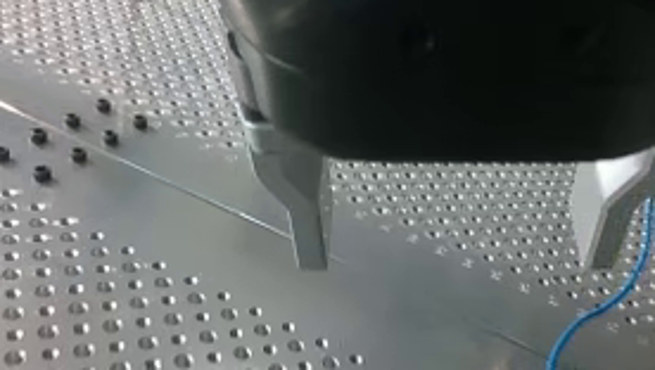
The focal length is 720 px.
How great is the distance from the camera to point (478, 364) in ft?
1.275

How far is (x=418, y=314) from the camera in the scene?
41.4 cm

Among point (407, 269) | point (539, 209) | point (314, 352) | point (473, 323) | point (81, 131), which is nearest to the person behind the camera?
point (314, 352)

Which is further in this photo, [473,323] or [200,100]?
[200,100]

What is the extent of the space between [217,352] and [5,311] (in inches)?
3.92

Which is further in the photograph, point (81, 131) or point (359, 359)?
point (81, 131)

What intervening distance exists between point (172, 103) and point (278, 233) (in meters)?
0.167

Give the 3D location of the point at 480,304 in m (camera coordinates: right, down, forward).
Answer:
(0.094, 0.073, 0.432)

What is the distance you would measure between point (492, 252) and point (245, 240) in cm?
16.8

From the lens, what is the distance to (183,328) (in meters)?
0.369

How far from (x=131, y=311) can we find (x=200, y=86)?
0.263m

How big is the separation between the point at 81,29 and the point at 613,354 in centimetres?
48.8

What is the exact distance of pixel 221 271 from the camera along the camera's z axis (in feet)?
1.350

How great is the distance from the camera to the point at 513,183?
1.875 feet

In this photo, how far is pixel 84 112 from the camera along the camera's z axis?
522mm

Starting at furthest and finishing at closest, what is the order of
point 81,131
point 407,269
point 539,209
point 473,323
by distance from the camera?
point 539,209
point 81,131
point 407,269
point 473,323

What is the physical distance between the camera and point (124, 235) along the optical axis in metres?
0.420

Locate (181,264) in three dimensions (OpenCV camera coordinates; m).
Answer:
(-0.080, 0.044, 0.409)

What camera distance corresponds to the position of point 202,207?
1.503 ft

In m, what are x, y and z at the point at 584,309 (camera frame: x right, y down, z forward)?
(0.166, 0.081, 0.450)

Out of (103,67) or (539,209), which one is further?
(103,67)

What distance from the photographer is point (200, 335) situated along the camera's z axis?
36.7cm

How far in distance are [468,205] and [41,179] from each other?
0.934 feet
